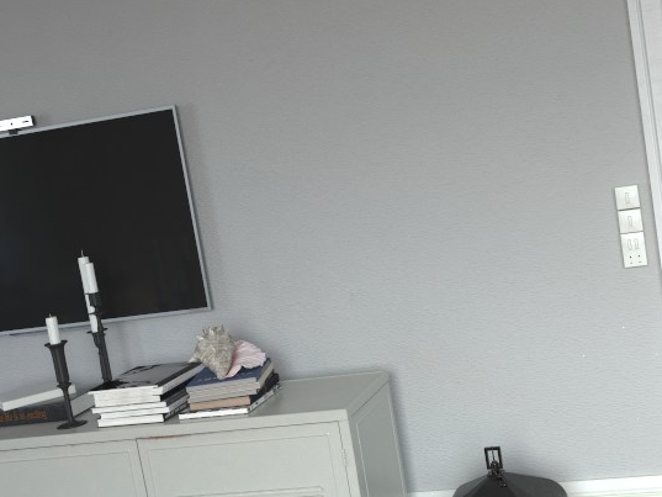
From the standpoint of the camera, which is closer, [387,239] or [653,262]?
[653,262]

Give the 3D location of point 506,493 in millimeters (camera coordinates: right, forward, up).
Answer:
(423, 2613, -594)

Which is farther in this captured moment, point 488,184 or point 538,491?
point 488,184

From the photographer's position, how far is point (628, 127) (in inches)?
112

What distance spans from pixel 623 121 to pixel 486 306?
2.08ft

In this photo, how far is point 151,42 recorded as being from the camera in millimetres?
3249

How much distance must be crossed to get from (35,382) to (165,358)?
0.47 meters

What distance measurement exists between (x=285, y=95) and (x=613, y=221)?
990 mm

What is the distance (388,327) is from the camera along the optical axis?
315 cm

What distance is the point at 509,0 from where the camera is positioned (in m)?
2.91

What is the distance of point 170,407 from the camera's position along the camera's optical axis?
2873mm

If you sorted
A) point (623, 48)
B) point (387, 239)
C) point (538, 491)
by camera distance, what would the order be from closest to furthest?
1. point (538, 491)
2. point (623, 48)
3. point (387, 239)

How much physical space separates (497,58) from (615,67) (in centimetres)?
32

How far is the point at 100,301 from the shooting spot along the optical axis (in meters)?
3.05

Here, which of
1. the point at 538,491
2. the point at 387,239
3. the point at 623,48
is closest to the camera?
the point at 538,491

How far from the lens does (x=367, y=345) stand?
317 centimetres

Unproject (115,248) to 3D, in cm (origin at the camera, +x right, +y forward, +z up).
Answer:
(-64, 334, 0)

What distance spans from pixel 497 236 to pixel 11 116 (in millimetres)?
1531

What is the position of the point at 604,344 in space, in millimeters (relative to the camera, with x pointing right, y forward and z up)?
(753, 2956, -265)

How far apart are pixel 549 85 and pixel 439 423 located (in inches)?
39.8

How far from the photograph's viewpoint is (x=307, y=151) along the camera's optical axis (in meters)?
3.15

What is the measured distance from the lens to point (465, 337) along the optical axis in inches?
121
